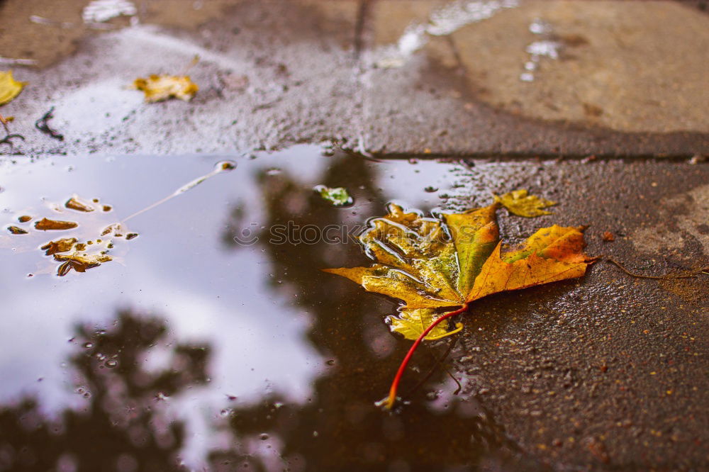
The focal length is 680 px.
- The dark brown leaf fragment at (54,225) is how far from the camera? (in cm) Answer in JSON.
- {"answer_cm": 39.3}
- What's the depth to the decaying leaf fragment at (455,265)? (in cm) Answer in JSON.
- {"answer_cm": 36.7}
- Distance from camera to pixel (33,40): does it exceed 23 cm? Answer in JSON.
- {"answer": true}
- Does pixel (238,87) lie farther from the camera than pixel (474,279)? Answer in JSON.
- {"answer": true}
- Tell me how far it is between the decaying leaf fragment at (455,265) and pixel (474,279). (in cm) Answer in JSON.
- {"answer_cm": 1.5}
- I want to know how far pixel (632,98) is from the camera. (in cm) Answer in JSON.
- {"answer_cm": 51.8}
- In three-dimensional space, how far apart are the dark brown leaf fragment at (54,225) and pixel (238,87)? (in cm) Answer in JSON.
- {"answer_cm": 19.1}
